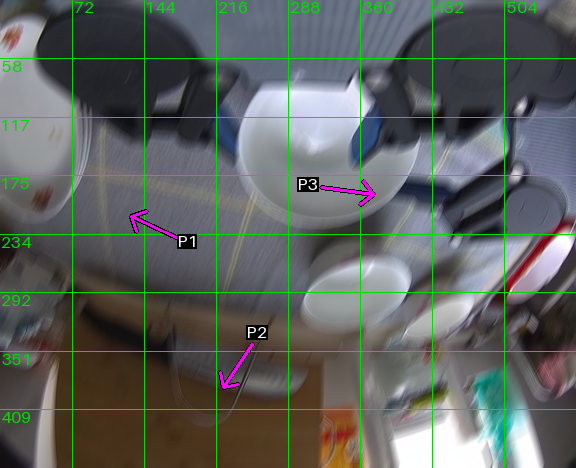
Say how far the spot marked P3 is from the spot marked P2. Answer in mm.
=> 275
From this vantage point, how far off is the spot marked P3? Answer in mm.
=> 162
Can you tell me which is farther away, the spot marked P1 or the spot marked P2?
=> spot marked P2
